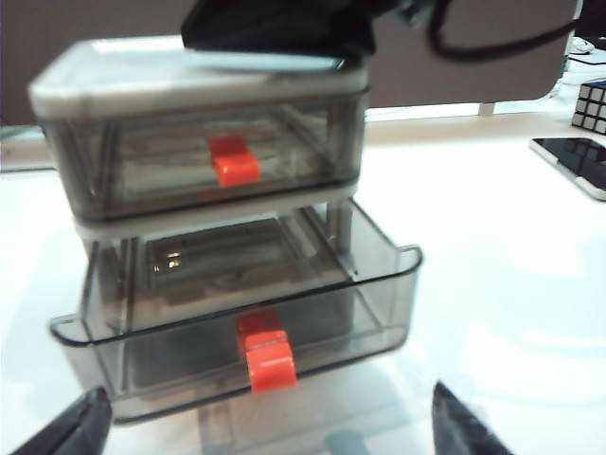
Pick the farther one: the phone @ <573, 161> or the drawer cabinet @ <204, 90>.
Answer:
The phone.
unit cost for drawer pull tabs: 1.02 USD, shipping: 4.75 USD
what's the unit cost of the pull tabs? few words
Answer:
1.02 USD each
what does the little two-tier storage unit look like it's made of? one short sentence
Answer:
It looks like it's made of plastic, mostly see-through.
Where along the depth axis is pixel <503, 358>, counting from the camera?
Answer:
24.9 cm.
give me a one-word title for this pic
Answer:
Drawers
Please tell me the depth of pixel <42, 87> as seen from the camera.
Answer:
15.3 cm.
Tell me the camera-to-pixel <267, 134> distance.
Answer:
18.0 cm.
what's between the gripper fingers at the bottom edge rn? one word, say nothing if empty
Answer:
Nothing
